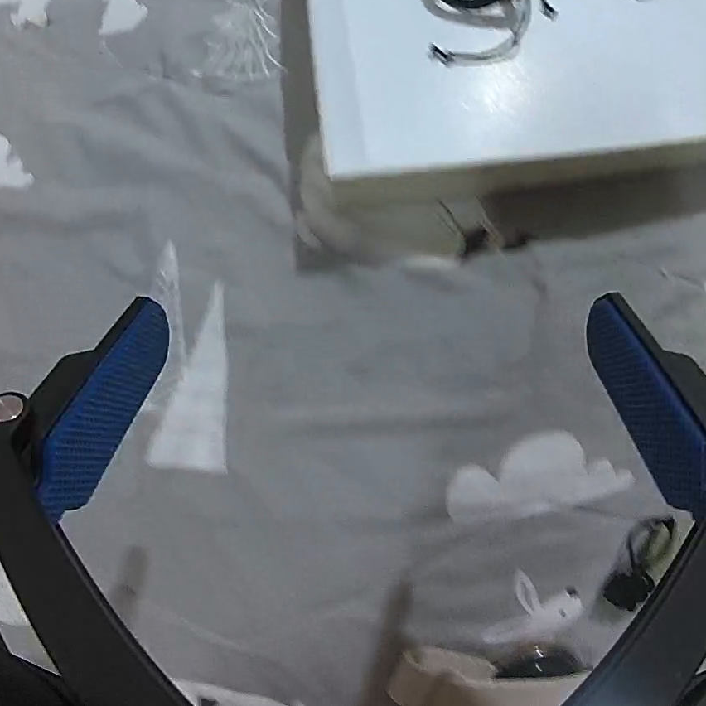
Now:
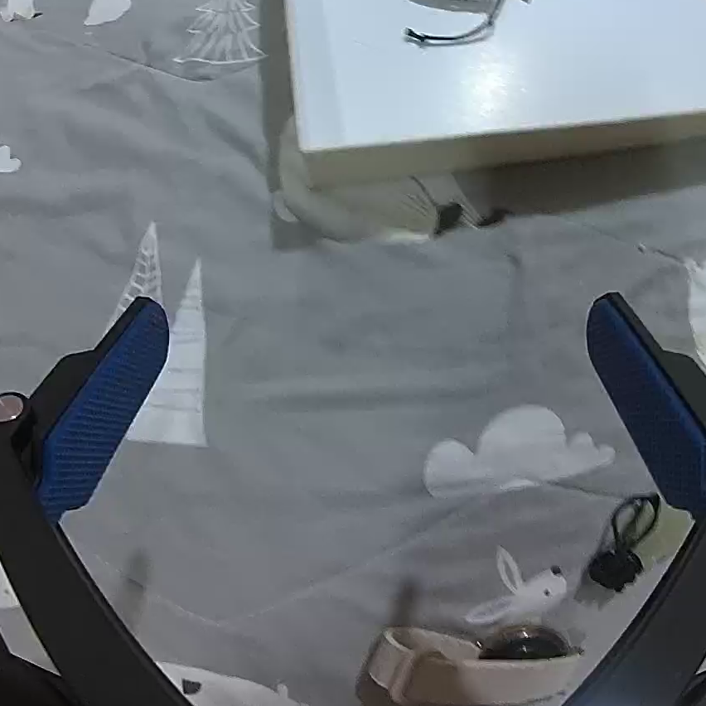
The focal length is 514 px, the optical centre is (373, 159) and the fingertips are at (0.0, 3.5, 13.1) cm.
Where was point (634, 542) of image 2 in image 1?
[648, 564]
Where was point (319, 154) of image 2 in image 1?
[345, 176]
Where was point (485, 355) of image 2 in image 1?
[508, 381]
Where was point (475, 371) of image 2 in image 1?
[498, 397]
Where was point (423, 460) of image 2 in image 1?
[446, 486]
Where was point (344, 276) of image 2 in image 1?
[368, 301]
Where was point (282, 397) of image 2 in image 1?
[305, 423]
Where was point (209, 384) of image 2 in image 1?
[230, 410]
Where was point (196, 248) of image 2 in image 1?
[217, 270]
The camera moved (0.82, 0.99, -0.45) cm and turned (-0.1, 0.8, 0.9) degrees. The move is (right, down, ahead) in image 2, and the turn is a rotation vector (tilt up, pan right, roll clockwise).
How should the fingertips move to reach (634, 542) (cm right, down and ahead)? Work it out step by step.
Match in image 1: (648, 564)
Lens distortion: too large to triangulate
Depth ≈ 15.3 cm
Right of the camera ≈ 11.2 cm
Down from the camera ≈ 16.6 cm
From the fingertips = (right, down, depth) - fingertips = (11.2, 16.6, 15.3) - (0.0, 3.5, 13.1) = (11.2, 13.1, 2.2) cm
If I closed now, would that point be between the fingertips? no
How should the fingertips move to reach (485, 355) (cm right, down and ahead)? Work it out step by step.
Match in image 1: (508, 381)
Lens distortion: too large to triangulate
Depth ≈ 20.0 cm
Right of the camera ≈ 4.7 cm
Down from the camera ≈ 8.2 cm
From the fingertips = (right, down, depth) - fingertips = (4.7, 8.2, 20.0) - (0.0, 3.5, 13.1) = (4.7, 4.7, 6.9) cm
If I closed now, would that point be between the fingertips? no
